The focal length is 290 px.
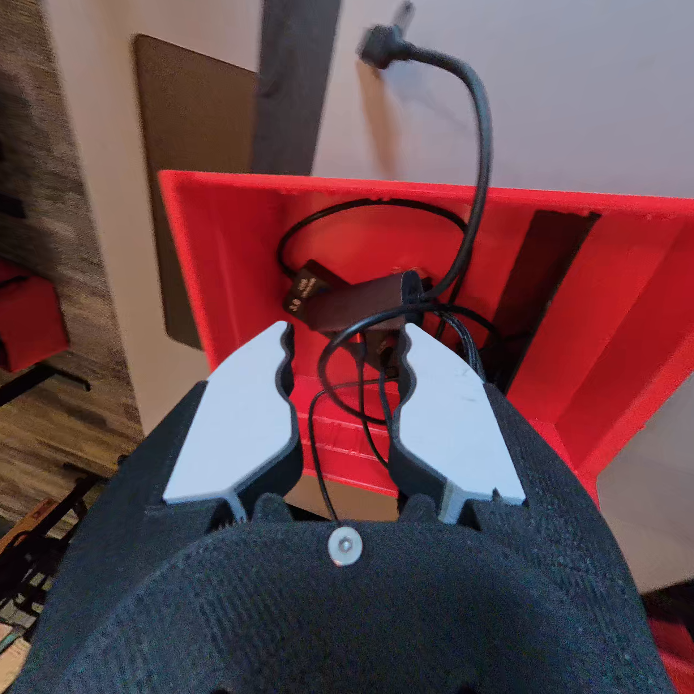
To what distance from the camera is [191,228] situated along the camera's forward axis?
14.9cm

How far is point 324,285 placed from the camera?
0.23 m

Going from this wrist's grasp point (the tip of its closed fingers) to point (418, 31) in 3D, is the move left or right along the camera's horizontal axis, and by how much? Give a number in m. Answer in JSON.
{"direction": "right", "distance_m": 0.039}

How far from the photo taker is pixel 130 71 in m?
0.20

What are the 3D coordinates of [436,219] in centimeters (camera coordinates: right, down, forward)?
(6.4, -9.1, 20.7)

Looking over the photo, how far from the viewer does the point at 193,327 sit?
320 mm

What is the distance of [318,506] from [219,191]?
46.5cm

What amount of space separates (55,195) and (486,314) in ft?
5.20

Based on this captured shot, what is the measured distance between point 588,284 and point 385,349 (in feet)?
0.49

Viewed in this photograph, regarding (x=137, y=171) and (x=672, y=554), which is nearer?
(x=137, y=171)

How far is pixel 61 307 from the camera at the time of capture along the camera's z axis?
1.43 m

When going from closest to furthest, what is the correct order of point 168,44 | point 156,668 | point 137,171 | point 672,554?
1. point 156,668
2. point 168,44
3. point 137,171
4. point 672,554

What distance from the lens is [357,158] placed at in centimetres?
19.9

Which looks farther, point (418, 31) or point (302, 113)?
point (302, 113)

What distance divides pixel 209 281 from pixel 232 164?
11.1 centimetres

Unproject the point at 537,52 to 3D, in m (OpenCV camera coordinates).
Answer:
(0.101, -0.156, 0.154)

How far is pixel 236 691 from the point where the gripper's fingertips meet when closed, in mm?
121

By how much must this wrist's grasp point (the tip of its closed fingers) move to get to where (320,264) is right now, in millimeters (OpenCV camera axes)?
(-22, -59, 97)

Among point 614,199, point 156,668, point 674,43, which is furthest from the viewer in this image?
point 674,43

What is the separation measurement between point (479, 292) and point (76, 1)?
333 millimetres

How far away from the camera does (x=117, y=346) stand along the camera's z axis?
1496 millimetres

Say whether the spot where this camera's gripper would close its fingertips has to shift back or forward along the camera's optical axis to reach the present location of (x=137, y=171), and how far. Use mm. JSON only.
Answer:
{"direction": "forward", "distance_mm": 95}

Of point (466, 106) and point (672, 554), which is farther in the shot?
point (672, 554)

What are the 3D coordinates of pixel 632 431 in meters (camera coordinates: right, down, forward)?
(0.201, 0.060, 0.206)

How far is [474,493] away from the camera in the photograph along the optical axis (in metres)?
0.06

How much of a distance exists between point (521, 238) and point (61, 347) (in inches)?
82.24

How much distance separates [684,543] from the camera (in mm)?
325
